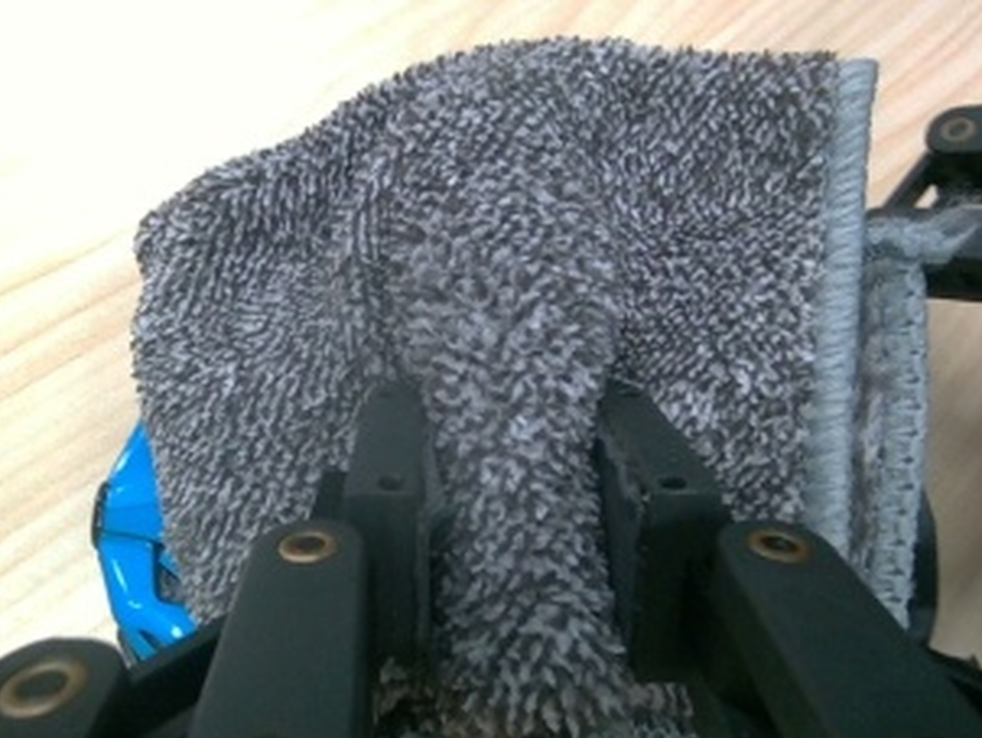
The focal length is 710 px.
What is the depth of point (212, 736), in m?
0.048
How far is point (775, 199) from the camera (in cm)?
9.4
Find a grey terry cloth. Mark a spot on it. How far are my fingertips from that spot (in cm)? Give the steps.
Where the fingertips would meet: at (496, 437), depth ≈ 11.4 cm
Grey terry cloth: at (557, 219), depth ≈ 8.9 cm
Ahead = object depth - fingertip depth = 8.9 - 11.4 = -2.5 cm
Right of the fingertips ≈ 0.6 cm
Down from the fingertips ≈ -2.9 cm
Total distance = √(ahead² + right² + down²) = √((-2.5)² + 0.6² + (-2.9)²) = 3.9 cm
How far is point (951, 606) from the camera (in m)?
0.151
